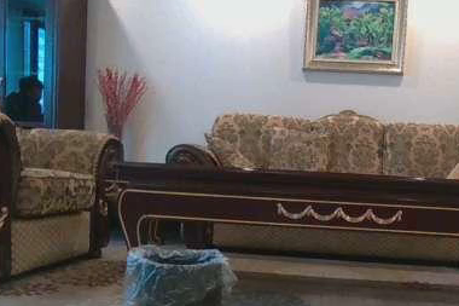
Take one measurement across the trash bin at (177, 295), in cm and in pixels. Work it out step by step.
Actual size ≈ 23.4 cm
Opposite edges: (125, 287), (220, 303)
Size in pixels = √((220 − 125)² + (303 − 287)²) = 96 px
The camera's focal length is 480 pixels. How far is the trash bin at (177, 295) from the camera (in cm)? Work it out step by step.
Depth = focal length × actual size / size in pixels = 480 × 23.4 / 96 = 117.0 cm
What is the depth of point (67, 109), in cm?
369.6
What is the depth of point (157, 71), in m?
3.877
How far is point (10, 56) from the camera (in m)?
3.583
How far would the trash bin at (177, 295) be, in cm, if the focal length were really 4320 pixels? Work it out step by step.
Depth = focal length × actual size / size in pixels = 4320 × 23.4 / 96 = 1053.0 cm
